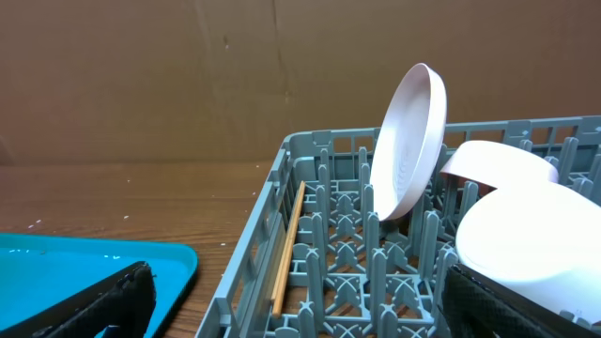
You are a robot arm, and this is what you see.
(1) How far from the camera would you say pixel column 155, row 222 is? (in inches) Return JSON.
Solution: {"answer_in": 18.9}
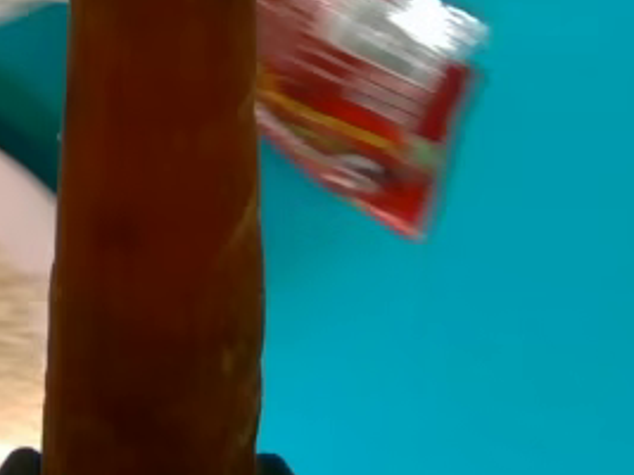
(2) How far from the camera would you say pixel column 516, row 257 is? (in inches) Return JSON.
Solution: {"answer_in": 10.0}
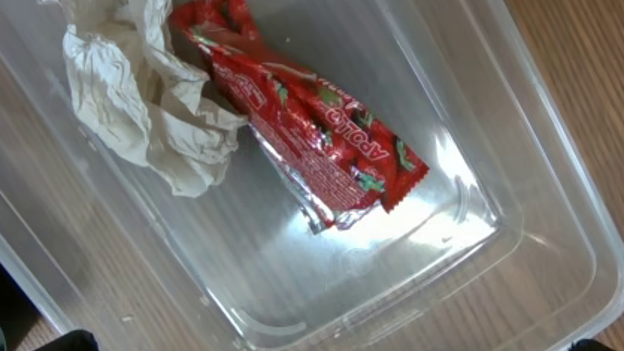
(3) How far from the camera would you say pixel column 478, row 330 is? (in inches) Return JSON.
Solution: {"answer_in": 11.3}
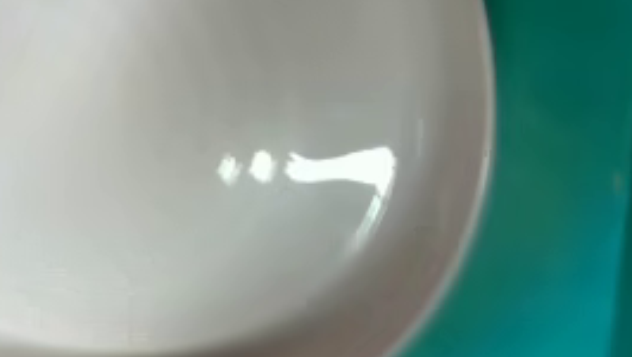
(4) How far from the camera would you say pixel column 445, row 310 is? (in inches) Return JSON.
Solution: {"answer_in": 7.2}
